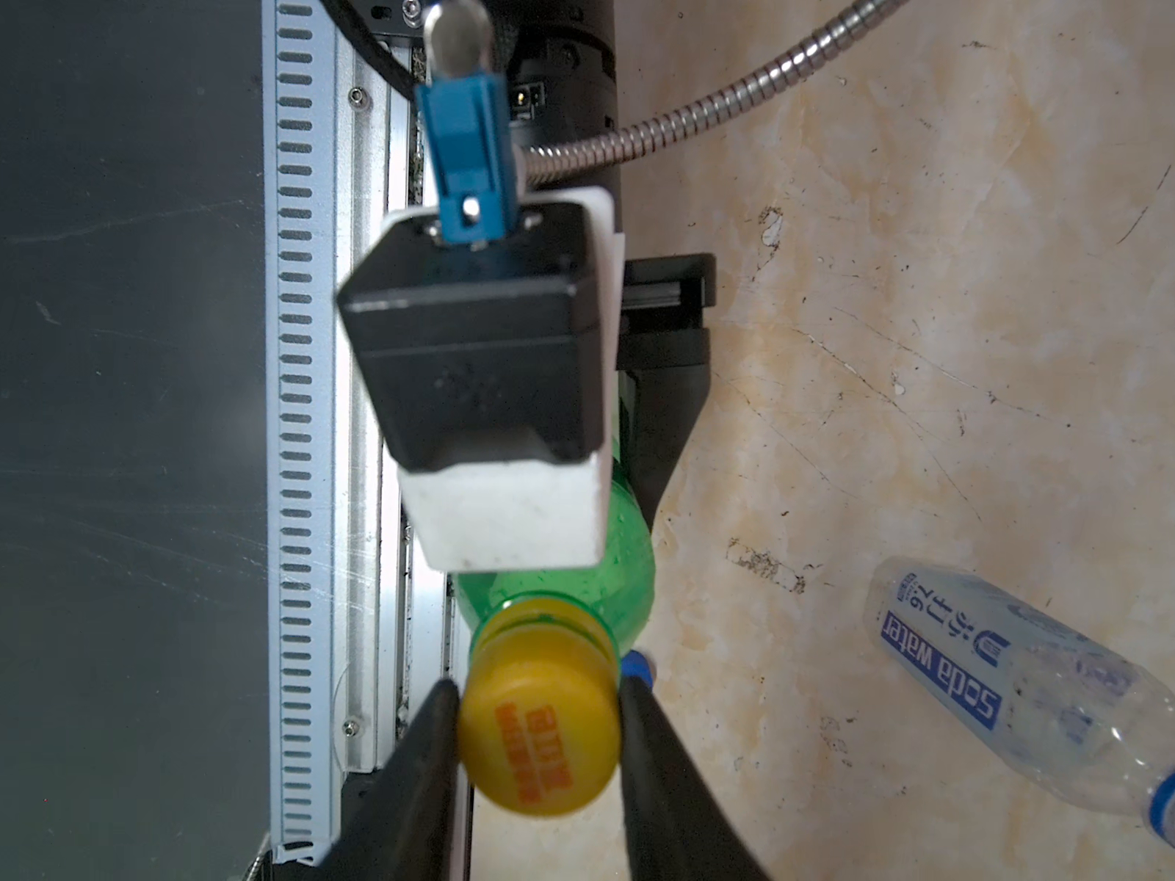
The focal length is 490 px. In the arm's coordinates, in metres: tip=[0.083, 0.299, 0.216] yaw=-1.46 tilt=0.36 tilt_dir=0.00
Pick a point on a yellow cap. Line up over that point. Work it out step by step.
Yellow cap: pixel (538, 713)
Where the gripper would land: (544, 715)
Error right in the picture ≈ -0.002 m
Error up in the picture ≈ 0.009 m
Picture right, in the arm's axes = (cos(yaw), sin(yaw)) = (cos(-1.46), sin(-1.46)) = (0.111, -0.994)
Picture up, in the arm's axes = (-sin(yaw), cos(yaw)) = (0.994, 0.111)
Move = error right × picture right + error up × picture up = -0.002 × (0.111, -0.994) + 0.009 × (0.994, 0.111) = (0.009, 0.003) m
New position = tip + move = (0.083, 0.299) + (0.009, 0.003) = (0.092, 0.302) m
Length of the move = √(0.009² + 0.003²) = 0.009 m
Lined up to begin with (within 0.02 m)? 0.009 < 0.02, so yes
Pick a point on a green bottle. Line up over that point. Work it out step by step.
Green bottle: pixel (558, 622)
Where the gripper would land: (544, 715)
Error right in the picture ≈ 0.002 m
Error up in the picture ≈ 0.019 m
Picture right, in the arm's axes = (cos(yaw), sin(yaw)) = (cos(-1.46), sin(-1.46)) = (0.111, -0.994)
Picture up, in the arm's axes = (-sin(yaw), cos(yaw)) = (0.994, 0.111)
Move = error right × picture right + error up × picture up = 0.002 × (0.111, -0.994) + 0.019 × (0.994, 0.111) = (0.019, 0.000) m
New position = tip + move = (0.083, 0.299) + (0.019, 0.000) = (0.102, 0.299) m
Length of the move = √(0.019² + 0.000²) = 0.019 m
Lined up to begin with (within 0.02 m)? 0.019 < 0.02, so yes
